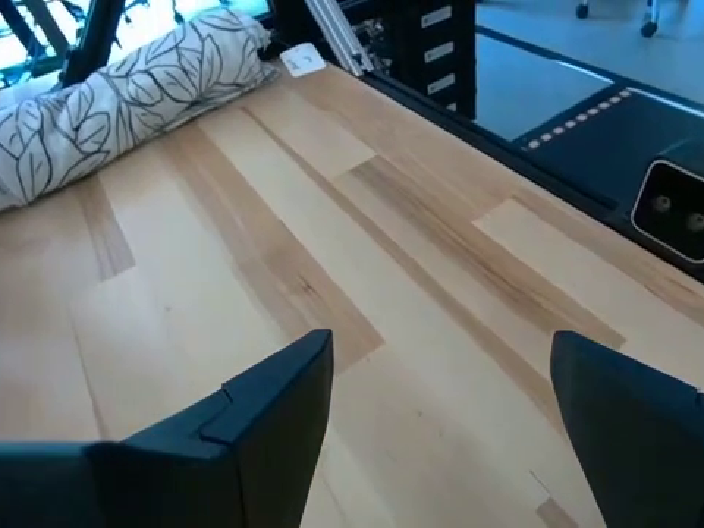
How much reach is still needed along the approach axis to get level with the cloth seen at (8, 156), in m? Roughly is fine.
=> 0.25
In this wrist-cam shot, is the cloth seen at (8, 156) right of the fingers? True or false?
=> False
